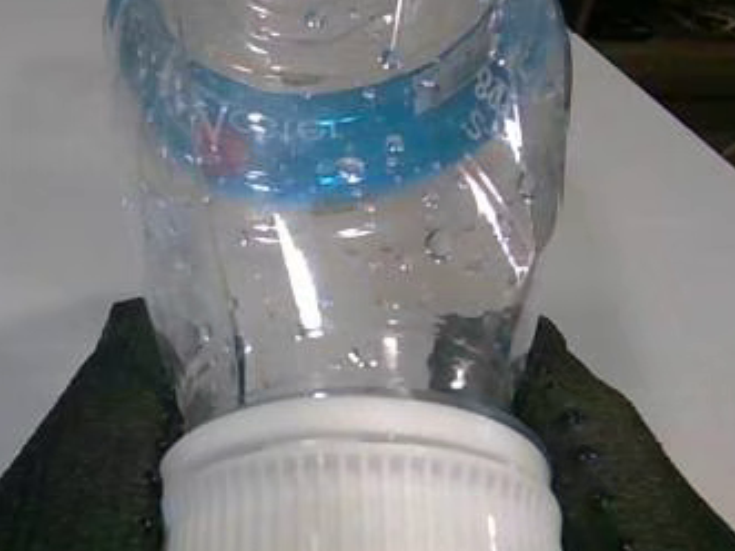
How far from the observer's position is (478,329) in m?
0.077

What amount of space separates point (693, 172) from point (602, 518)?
0.248m

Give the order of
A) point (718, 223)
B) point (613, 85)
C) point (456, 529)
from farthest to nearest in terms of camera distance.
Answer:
point (613, 85) > point (718, 223) > point (456, 529)

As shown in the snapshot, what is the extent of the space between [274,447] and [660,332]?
174 millimetres

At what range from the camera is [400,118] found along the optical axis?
85 mm

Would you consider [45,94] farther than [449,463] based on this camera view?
Yes

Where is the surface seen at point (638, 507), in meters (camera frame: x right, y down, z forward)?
(0.020, 0.017, 0.069)

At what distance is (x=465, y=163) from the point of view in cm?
8.5

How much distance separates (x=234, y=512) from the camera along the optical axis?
61mm

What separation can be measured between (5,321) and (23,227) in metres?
0.037

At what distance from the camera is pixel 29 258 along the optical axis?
0.678 feet

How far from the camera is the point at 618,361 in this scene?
209 millimetres

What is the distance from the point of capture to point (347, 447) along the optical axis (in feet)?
0.202

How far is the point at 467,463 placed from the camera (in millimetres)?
64

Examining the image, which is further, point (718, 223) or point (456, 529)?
point (718, 223)

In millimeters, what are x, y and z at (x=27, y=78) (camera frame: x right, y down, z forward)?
(-112, -65, 285)

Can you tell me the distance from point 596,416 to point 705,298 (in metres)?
0.168

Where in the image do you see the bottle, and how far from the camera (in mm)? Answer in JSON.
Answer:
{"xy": [329, 127], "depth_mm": 83}
